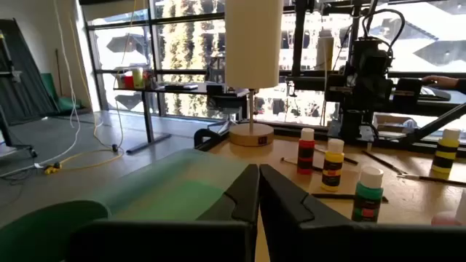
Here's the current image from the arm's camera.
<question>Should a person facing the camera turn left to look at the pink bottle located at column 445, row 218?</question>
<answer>Yes</answer>
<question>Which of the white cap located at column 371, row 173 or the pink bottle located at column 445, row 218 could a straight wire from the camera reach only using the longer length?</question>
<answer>The white cap</answer>
